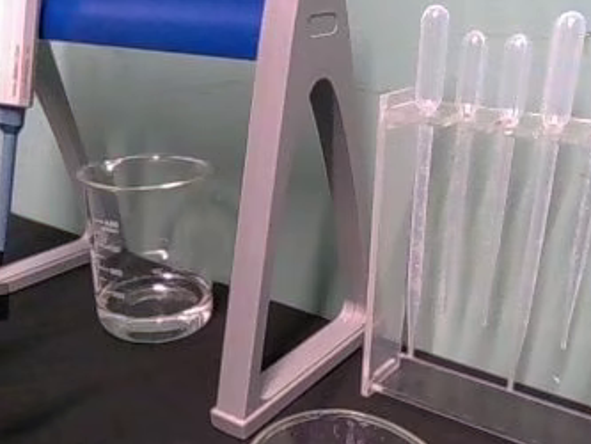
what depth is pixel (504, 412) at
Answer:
40.4 cm
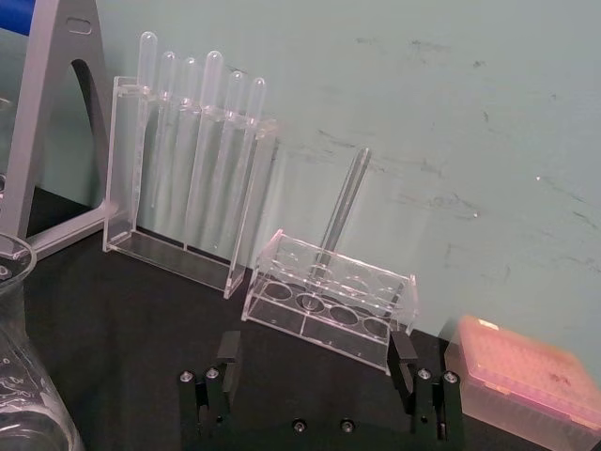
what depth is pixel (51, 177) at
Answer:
48.9 cm
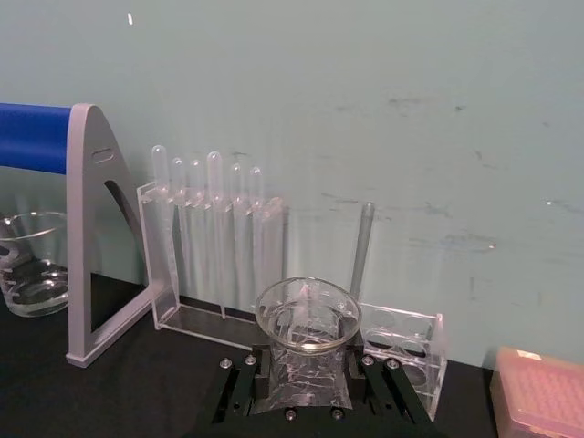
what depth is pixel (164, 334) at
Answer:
44.1 cm
